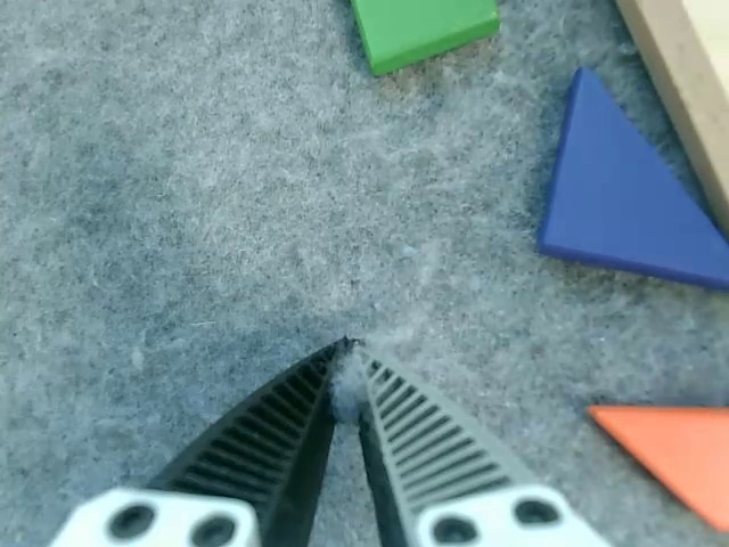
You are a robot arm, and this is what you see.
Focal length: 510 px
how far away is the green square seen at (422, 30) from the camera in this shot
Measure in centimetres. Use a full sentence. The green square seen at (422, 30) is at a depth of 13.2 cm.
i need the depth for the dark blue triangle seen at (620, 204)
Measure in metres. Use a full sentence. Seen from the camera, the dark blue triangle seen at (620, 204) lies at a depth of 0.118 m.
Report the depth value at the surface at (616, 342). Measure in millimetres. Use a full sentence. From the lens, the surface at (616, 342) is about 124 mm away.
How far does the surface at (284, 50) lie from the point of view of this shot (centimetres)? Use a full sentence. The camera sees the surface at (284, 50) at a depth of 14.7 cm.
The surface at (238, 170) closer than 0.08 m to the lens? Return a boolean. False
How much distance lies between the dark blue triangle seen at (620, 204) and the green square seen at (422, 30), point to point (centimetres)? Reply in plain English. Straight-line distance, the dark blue triangle seen at (620, 204) to the green square seen at (422, 30): 6.5 cm.
